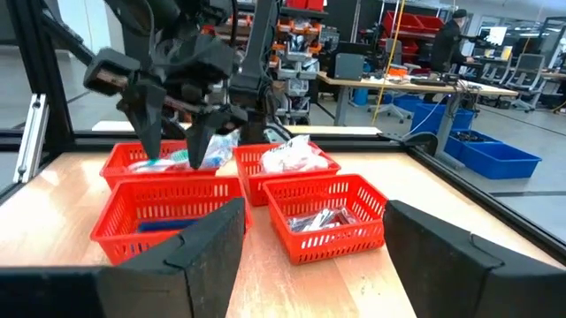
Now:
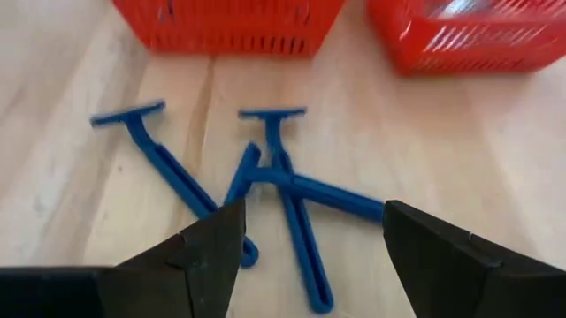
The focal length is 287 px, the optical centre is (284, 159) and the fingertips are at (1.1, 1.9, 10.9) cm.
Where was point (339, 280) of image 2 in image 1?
out of view
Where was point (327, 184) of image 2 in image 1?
out of view
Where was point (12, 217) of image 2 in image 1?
out of view
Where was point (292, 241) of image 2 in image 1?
out of view
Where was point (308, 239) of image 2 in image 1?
out of view
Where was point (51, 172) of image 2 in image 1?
out of view
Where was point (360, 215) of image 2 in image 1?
out of view
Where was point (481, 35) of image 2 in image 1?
[337, 235]
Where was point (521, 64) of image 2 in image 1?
[372, 245]
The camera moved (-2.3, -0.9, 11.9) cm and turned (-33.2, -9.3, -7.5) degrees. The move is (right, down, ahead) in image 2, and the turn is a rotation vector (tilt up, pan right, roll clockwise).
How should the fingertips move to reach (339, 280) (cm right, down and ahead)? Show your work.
Match in image 1: out of view, so can't triangulate
Depth by eye ≈ 14.1 cm
Right of the camera = (x - centre x) × depth / focal length = (339 - 284) × 14.1 / 287 = 2.7 cm
Down from the camera = (y - centre y) × depth / focal length = (280 - 159) × 14.1 / 287 = 5.9 cm
From the fingertips = (right, down, depth) - fingertips = (2.7, 5.9, 14.1) - (1.1, 1.9, 10.9) = (1.6, 4.0, 3.2) cm
Between the fingers? no
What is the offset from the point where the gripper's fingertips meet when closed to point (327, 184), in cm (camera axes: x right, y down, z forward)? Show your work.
Match in image 1: out of view, so can't triangulate
Depth by eye ≈ 15.3 cm
Right of the camera = (x - centre x) × depth / focal length = (327 - 284) × 15.3 / 287 = 2.3 cm
Down from the camera = (y - centre y) × depth / focal length = (184 - 159) × 15.3 / 287 = 1.3 cm
From the fingertips = (right, down, depth) - fingertips = (2.3, 1.3, 15.3) - (1.1, 1.9, 10.9) = (1.2, -0.6, 4.4) cm
Between the fingers? no
